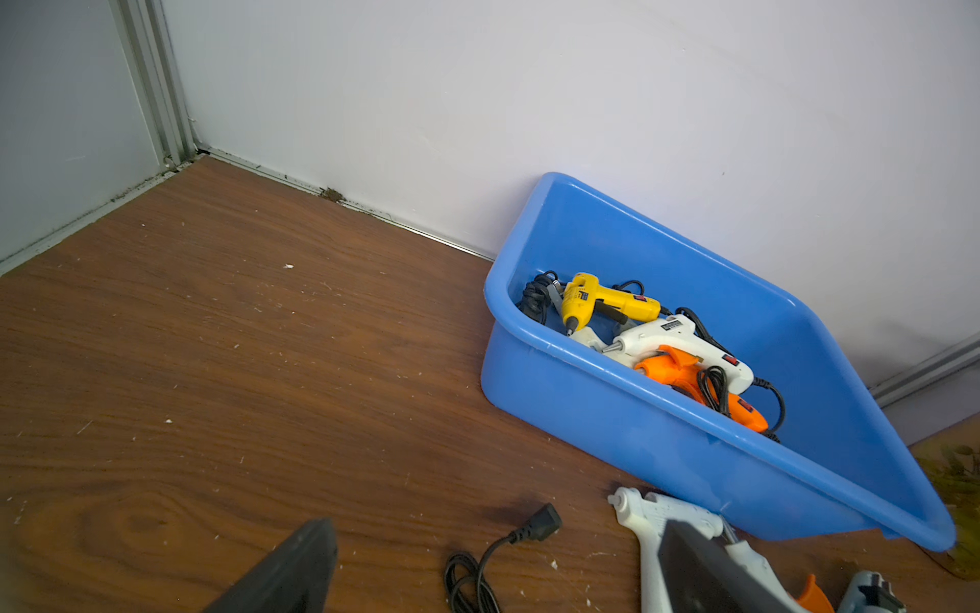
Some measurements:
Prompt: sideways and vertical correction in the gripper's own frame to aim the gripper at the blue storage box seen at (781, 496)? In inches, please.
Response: right by 9.3 inches, down by 5.9 inches

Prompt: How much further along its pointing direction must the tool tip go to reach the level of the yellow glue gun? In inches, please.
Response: approximately 11.9 inches

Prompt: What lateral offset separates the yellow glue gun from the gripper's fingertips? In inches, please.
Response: right by 4.3 inches

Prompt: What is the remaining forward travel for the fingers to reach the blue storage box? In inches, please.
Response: approximately 5.0 inches

